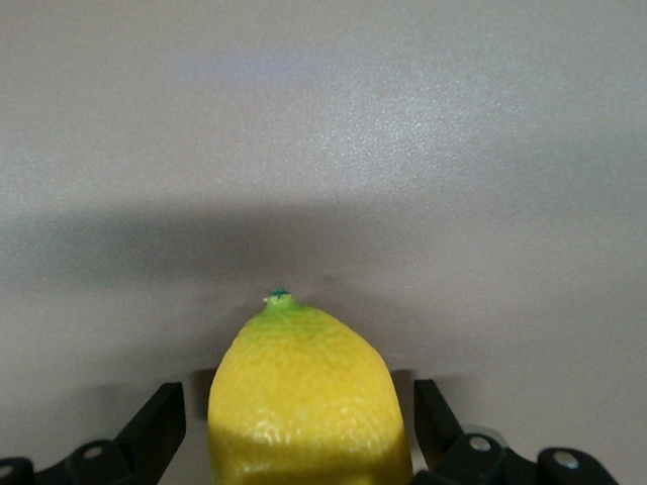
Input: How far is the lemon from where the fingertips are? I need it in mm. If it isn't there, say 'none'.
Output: Around 65 mm to the lemon.
